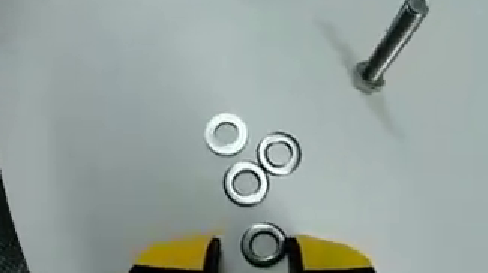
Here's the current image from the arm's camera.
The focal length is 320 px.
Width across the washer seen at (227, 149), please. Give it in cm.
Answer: ~1.9 centimeters.
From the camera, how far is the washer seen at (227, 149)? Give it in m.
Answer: ~0.141 meters.
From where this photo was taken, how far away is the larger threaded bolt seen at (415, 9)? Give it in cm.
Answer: ~9.9 centimeters.
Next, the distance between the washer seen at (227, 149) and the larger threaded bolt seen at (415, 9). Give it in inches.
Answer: ~3.9 inches.
